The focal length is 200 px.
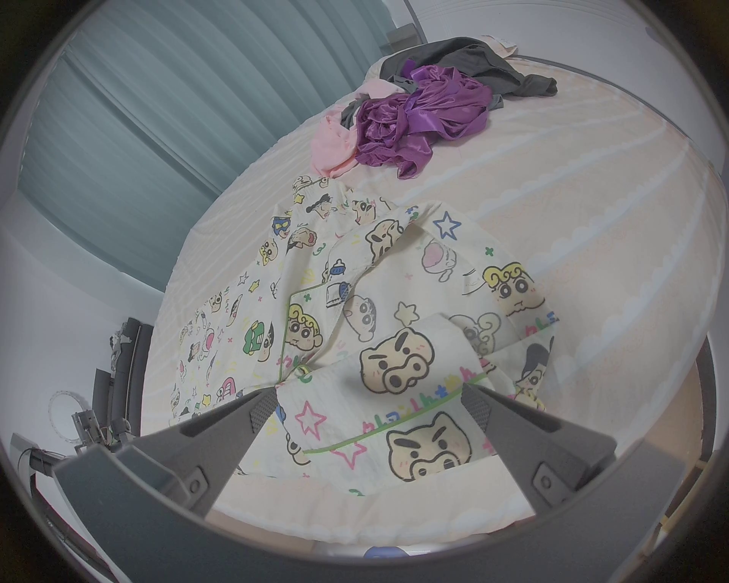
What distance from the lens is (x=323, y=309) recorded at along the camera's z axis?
201 mm

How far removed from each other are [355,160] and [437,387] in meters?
0.36

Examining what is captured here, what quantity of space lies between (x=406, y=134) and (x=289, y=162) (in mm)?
448

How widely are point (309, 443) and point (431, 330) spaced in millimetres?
123

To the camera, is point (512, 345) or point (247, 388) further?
point (247, 388)

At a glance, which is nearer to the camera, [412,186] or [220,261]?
[412,186]

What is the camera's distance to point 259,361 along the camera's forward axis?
8.00 inches

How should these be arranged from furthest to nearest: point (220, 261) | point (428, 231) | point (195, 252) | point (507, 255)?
1. point (195, 252)
2. point (220, 261)
3. point (428, 231)
4. point (507, 255)

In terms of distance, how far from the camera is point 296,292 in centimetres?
20.7

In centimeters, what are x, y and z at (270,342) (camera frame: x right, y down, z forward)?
(-10.2, 5.6, 20.0)

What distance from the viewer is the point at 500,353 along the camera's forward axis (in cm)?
10.5

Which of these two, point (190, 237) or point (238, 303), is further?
point (190, 237)

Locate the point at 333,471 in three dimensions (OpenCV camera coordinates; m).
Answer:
(-0.022, 0.129, 0.110)

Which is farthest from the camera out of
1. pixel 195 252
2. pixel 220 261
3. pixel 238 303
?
pixel 195 252

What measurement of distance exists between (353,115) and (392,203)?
0.22 m

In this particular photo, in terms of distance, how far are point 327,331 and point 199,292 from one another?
18.68 inches

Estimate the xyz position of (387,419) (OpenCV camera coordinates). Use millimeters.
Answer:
(14, 74, 101)

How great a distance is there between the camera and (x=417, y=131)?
0.748 ft

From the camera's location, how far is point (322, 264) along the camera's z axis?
0.24 meters

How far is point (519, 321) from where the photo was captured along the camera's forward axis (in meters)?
0.12

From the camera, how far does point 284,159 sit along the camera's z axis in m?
0.58

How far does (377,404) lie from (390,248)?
5.55 inches

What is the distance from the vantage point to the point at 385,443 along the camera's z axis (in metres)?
0.10
